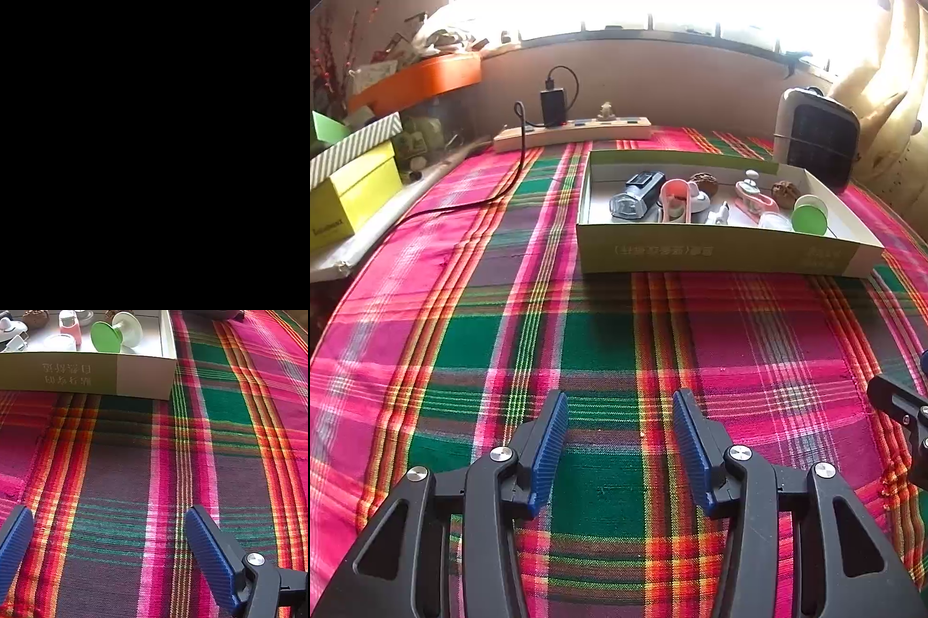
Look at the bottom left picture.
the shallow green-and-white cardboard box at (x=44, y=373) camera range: 150 mm
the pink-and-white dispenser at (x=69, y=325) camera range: 195 mm
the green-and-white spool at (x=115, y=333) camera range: 170 mm
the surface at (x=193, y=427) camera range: 165 mm
